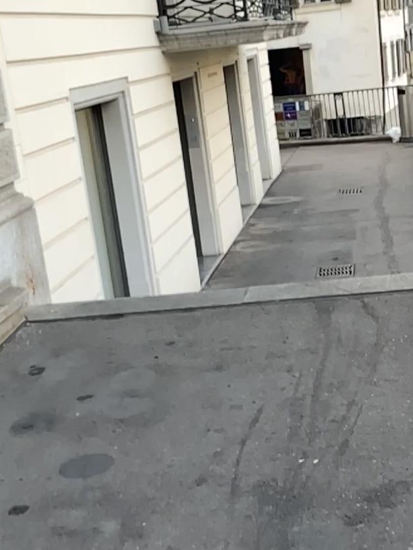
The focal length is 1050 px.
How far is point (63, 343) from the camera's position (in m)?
4.97

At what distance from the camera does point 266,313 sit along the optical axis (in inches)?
194

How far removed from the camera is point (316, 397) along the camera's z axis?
391 centimetres

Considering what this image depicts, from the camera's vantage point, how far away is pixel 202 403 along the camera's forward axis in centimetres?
401

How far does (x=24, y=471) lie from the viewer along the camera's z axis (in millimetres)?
3651

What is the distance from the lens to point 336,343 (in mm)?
4424

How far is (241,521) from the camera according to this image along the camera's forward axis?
313 centimetres

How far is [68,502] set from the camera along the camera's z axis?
3.40 meters
